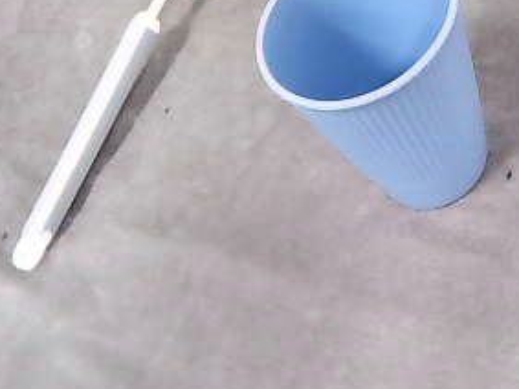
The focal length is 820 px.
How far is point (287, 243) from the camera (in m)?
0.421
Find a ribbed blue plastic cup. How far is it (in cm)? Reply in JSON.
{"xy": [362, 44], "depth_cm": 37.5}
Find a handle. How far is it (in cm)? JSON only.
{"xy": [138, 39], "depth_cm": 49.4}
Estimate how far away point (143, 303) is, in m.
0.436
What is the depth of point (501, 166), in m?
0.396
